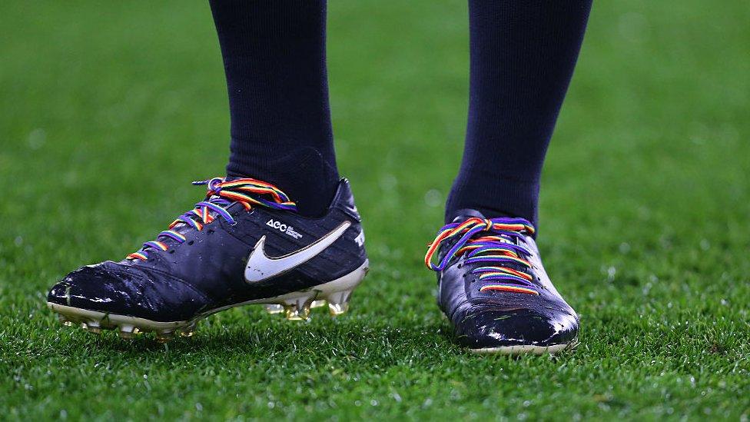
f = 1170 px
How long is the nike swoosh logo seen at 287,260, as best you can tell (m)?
The estimated length of the nike swoosh logo seen at 287,260 is 0.104 metres.
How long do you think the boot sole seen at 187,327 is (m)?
Lengthwise, the boot sole seen at 187,327 comes in at around 0.278 metres.
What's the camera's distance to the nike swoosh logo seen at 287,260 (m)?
From where the picture was taken, the nike swoosh logo seen at 287,260 is about 1.055 metres away.
